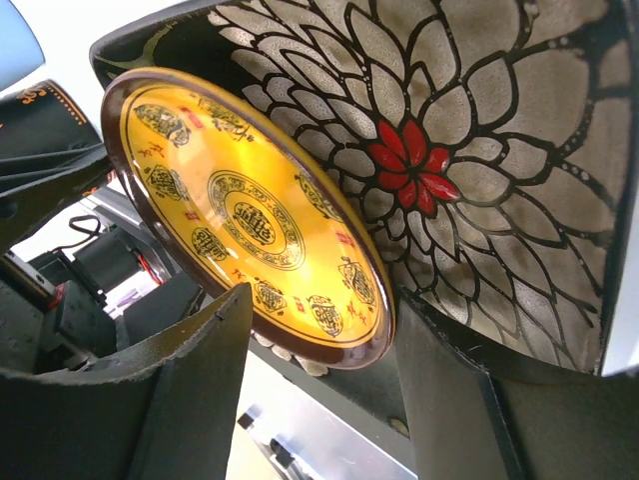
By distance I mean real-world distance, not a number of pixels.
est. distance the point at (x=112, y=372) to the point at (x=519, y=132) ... 82 mm
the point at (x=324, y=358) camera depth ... 186 mm
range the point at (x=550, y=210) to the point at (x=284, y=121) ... 88 mm
